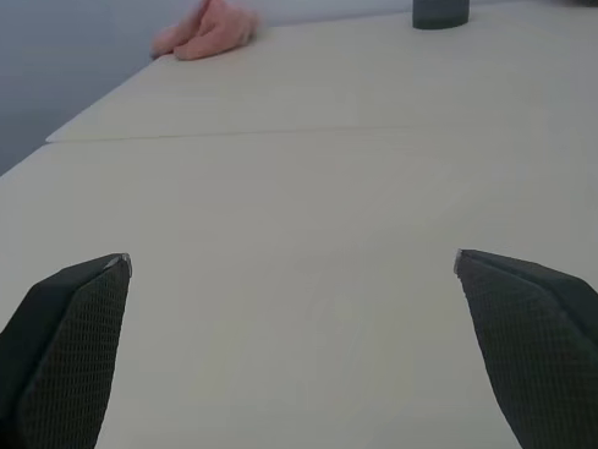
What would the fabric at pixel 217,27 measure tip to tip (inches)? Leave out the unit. 6.1
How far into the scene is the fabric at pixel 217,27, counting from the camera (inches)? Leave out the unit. 25.1
